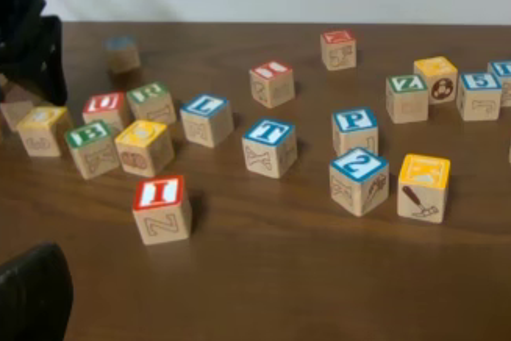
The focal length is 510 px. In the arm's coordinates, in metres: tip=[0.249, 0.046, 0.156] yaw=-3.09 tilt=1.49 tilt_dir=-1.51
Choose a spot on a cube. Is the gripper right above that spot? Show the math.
Cube: at (360, 169)
Going straight down, the gripper lands: below the picture
Gap right in the picture ≈ 0.015 m
Gap up in the picture ≈ 0.207 m
Picture right, in the arm's axes = (cos(yaw), sin(yaw)) = (cos(-3.09), sin(-3.09)) = (-0.999, -0.052)
Picture up, in the arm's axes = (-sin(yaw), cos(yaw)) = (0.052, -0.999)
Move = gap right × picture right + gap up × picture up = 0.015 × (-0.999, -0.052) + 0.207 × (0.052, -0.999) = (-0.004, -0.208) m
Target = tip + move = (0.249, 0.046) + (-0.004, -0.208) = (0.245, -0.162) m
Distance to move = √((-0.004)² + (-0.208)²) = 0.208 m
Lined up (within 0.02 m)? 0.208 ≥ 0.02, so no
